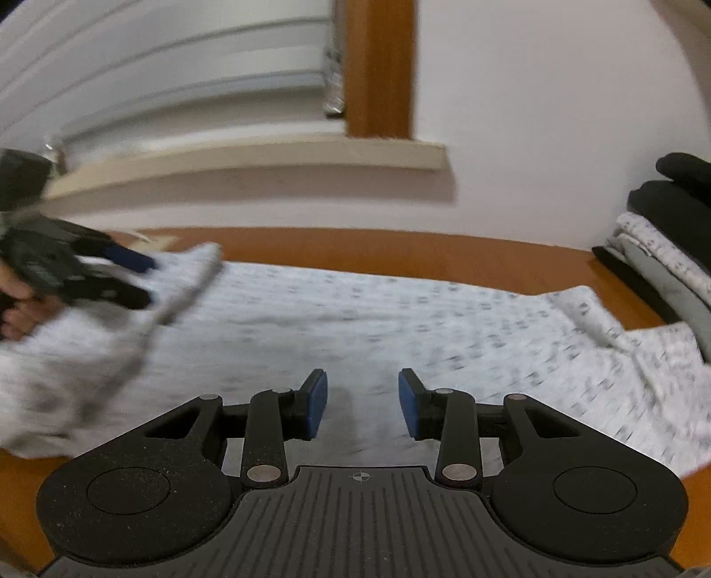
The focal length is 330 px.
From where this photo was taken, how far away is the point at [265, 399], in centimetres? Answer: 9.1
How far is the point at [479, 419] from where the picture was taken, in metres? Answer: 0.086
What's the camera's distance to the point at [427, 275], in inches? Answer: 11.9
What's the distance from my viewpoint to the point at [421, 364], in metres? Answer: 0.188
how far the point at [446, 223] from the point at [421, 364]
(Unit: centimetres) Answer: 28.1
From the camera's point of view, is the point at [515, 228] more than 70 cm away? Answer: no
